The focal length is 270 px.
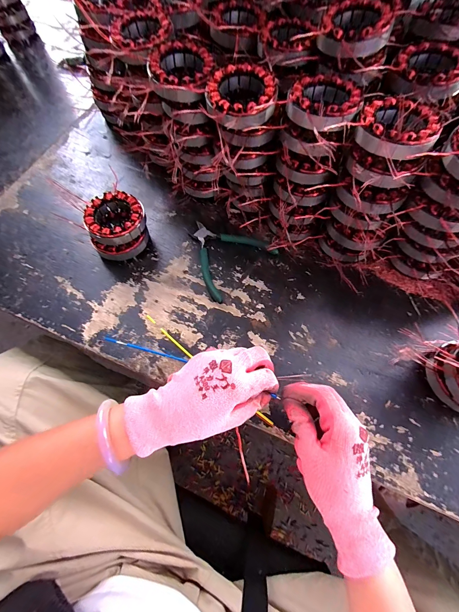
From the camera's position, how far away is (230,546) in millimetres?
425

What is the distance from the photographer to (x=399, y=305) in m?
0.41

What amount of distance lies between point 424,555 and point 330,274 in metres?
0.44

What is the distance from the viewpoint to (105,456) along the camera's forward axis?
0.25 m

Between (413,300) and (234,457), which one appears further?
(234,457)

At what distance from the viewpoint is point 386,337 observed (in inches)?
15.37

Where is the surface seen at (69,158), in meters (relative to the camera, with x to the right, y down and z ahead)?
(-0.315, -0.289, 0.540)

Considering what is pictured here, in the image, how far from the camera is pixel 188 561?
369 millimetres

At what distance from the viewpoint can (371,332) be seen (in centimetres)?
39.6

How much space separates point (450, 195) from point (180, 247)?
0.36 meters

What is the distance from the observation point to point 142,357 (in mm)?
379

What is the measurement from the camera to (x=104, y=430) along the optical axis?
251mm

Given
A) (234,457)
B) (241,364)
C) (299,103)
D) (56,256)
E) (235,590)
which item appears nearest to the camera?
(241,364)

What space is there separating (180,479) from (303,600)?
1.641 ft

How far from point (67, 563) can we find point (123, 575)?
0.07 m

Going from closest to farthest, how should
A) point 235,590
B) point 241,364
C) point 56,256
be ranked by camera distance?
point 241,364 → point 235,590 → point 56,256

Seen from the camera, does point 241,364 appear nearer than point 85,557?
Yes

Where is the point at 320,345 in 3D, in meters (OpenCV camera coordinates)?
(0.128, 0.055, 0.386)

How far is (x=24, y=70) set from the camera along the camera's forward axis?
29.69 inches

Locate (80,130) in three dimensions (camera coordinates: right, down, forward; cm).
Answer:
(-31.0, -36.6, 57.3)

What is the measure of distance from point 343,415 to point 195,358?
0.500ft

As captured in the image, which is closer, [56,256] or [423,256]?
[423,256]

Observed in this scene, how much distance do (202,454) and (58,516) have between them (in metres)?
0.53
